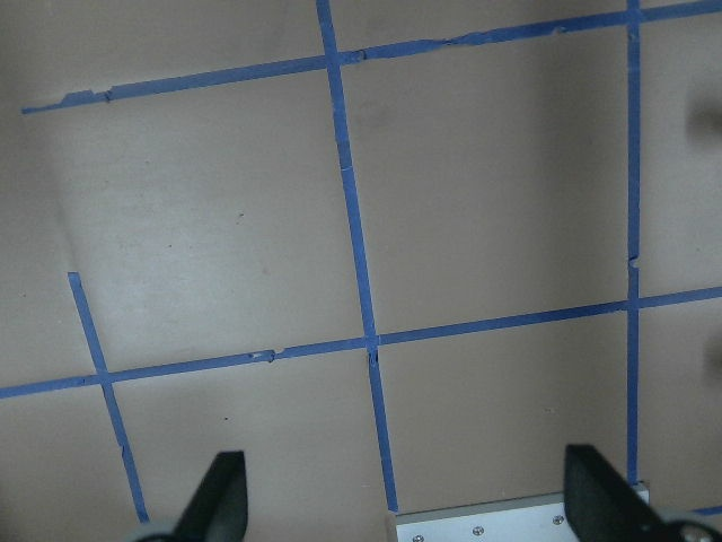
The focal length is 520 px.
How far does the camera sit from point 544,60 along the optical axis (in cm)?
41.1

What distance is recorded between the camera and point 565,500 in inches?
5.77

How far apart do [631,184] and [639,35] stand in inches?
4.59

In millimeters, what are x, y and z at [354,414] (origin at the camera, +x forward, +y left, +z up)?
(500, 7, -136)

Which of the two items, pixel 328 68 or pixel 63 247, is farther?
pixel 63 247

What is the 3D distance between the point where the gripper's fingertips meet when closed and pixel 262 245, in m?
0.32

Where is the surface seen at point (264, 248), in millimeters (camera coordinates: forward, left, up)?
(450, 84, 20)

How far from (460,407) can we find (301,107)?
307mm

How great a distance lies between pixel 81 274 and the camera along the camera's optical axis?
17.81 inches

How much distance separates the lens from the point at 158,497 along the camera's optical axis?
1.701ft

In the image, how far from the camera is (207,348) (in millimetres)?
475

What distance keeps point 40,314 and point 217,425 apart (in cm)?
18.6

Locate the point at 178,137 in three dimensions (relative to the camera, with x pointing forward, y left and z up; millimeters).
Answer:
(421, 148, 109)

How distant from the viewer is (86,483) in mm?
513

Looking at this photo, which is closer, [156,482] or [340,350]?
[340,350]

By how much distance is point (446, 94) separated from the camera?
0.42 m

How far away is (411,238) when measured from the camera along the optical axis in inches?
17.75

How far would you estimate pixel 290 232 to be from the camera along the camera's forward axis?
44.6cm

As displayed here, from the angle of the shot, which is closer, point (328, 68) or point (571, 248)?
point (328, 68)

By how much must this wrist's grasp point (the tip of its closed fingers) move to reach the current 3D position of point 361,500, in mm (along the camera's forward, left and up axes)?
(368, 13, -172)

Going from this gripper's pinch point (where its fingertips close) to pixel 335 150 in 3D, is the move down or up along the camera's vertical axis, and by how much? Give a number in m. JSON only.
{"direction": "up", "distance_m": 0.157}

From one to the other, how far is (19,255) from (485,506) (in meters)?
0.49

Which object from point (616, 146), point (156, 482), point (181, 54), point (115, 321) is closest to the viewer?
point (181, 54)

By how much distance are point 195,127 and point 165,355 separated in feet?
0.67

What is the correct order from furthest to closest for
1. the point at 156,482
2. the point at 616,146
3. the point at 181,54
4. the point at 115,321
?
the point at 156,482 → the point at 115,321 → the point at 616,146 → the point at 181,54

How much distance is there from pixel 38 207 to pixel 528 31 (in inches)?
16.54

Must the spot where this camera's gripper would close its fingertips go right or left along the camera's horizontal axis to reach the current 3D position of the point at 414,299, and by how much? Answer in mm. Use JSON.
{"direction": "right", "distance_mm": 34}
